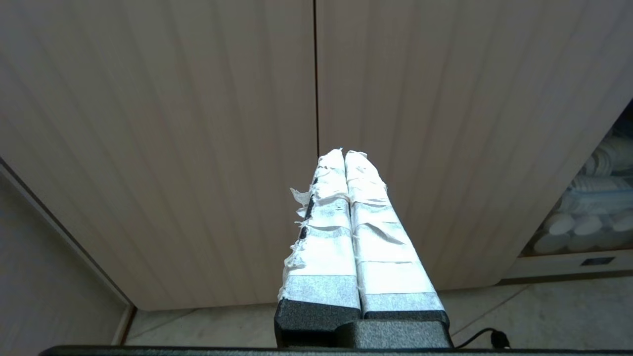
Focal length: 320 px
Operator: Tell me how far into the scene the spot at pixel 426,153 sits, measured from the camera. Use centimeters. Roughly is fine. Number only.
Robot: 47
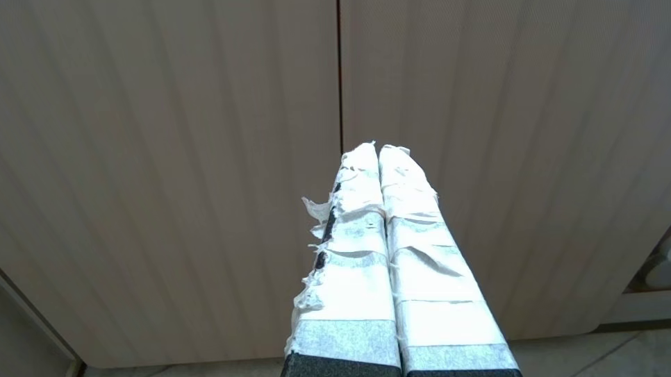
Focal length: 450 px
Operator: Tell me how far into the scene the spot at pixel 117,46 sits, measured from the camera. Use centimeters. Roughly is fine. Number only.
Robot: 36
